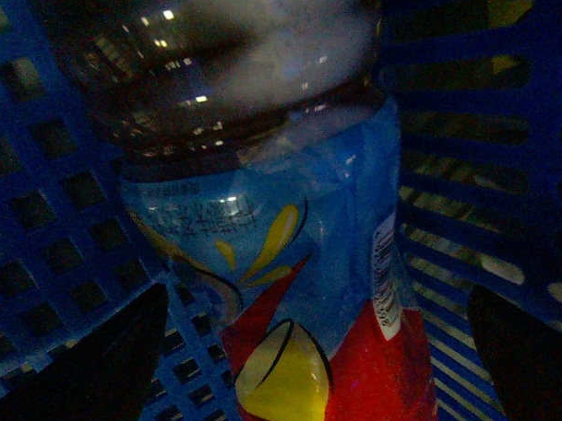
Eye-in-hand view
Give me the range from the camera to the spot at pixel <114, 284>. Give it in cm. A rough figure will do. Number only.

11

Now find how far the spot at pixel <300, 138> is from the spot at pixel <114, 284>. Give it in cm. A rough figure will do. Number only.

8

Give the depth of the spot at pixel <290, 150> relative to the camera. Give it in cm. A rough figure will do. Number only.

6

